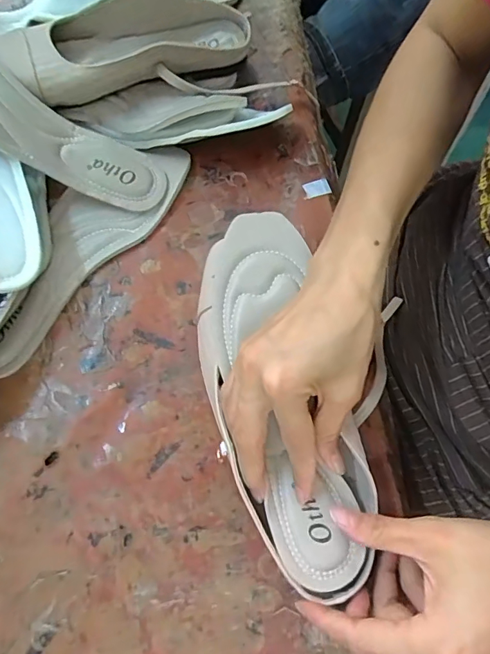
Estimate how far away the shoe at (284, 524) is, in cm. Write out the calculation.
Opposite edges: (274, 211), (321, 603)
True size across the line of sight ≈ 27.0 cm
Size in pixels = √((321 - 274)² + (603 - 211)²) = 395 px
Focal length ≈ 450 px
Depth = focal length · true size / size in pixels = 450 · 27.0 / 395 = 30.8 cm
